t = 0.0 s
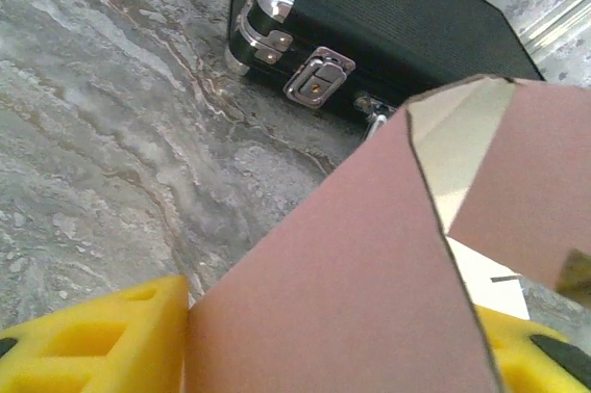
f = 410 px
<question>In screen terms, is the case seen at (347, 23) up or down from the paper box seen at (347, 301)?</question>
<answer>up</answer>
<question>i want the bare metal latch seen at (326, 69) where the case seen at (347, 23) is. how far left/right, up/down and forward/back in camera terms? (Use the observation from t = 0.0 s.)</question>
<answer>right 1.1 cm, up 2.5 cm, back 0.5 cm</answer>
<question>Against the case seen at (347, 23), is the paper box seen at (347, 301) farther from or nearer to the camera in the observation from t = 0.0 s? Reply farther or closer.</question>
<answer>closer</answer>
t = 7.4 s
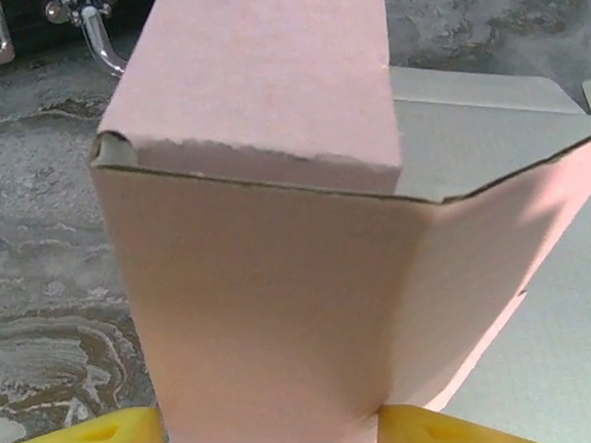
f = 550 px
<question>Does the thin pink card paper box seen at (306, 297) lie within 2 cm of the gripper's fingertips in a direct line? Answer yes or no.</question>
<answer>no</answer>
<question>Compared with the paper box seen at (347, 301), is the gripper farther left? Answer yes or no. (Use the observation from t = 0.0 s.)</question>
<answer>yes</answer>
